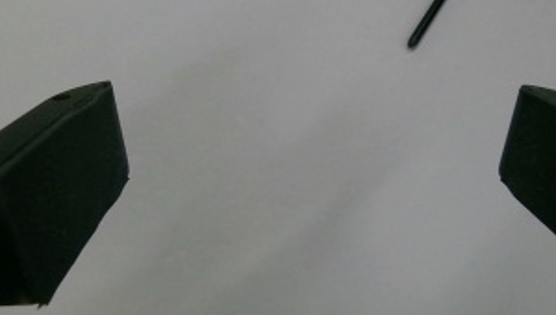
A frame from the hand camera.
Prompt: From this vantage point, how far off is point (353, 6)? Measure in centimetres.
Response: 23.6 cm.

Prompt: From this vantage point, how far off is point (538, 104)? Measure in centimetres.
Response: 8.0 cm.

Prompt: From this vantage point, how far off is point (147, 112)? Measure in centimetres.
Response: 21.3 cm.

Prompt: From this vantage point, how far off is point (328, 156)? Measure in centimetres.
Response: 20.1 cm.

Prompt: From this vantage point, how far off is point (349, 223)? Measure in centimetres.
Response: 18.9 cm.

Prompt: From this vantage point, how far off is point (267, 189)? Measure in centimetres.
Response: 19.6 cm.

